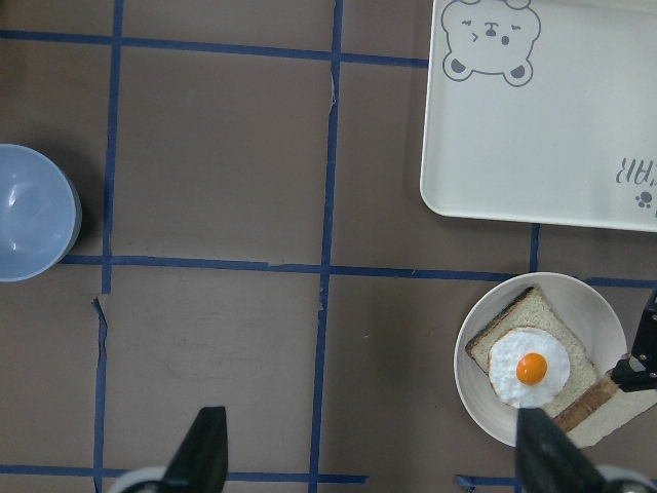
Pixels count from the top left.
Operator: Along the approach axis only, how far from the fingertips to the bread at column 603, row 408, in centimeters? Roughly is fine. Reply in plain English.
Robot: 23 centimetres.
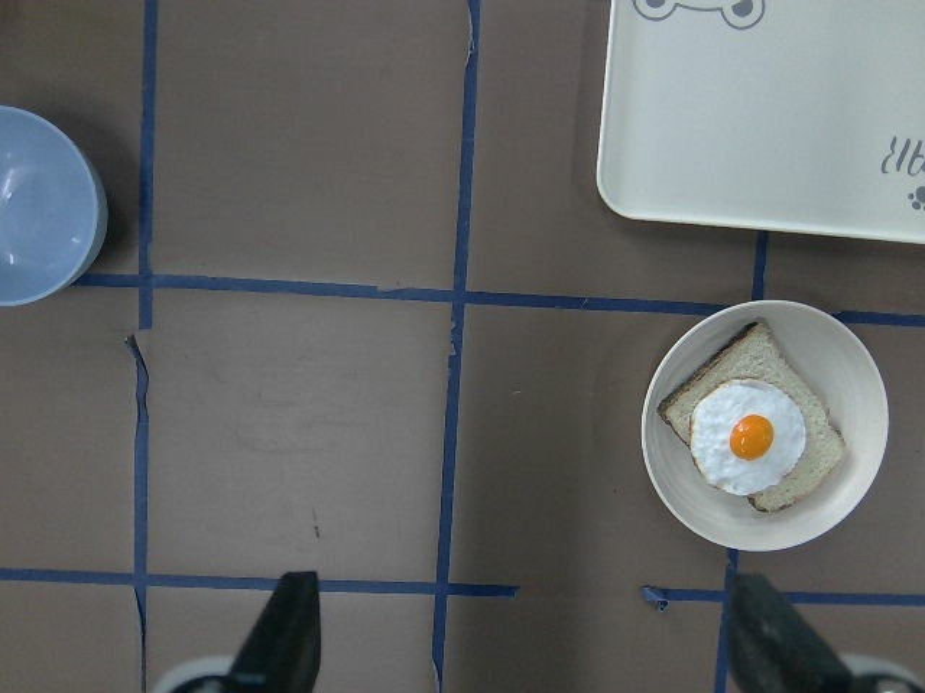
Operator: Along the approach axis only, how far from the fingertips to the bread at column 753, row 354, in centimeters? Roughly is fine. Reply in plain English.
Robot: 37 centimetres.
